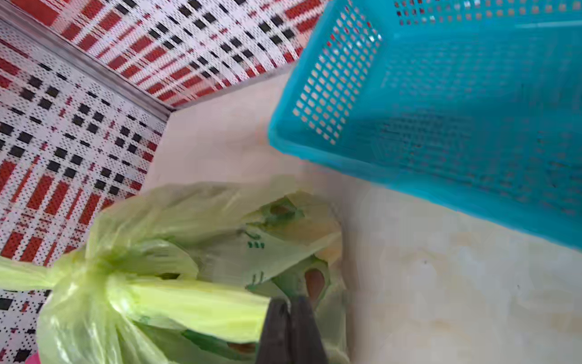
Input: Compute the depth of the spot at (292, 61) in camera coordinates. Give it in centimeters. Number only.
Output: 60.7
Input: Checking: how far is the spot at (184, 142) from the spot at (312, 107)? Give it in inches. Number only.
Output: 16.7
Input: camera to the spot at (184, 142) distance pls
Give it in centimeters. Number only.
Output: 69.8
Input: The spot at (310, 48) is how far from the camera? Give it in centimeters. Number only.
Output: 36.5
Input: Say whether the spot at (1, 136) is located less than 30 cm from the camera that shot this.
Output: no
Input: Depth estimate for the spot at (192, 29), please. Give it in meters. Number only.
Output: 0.577
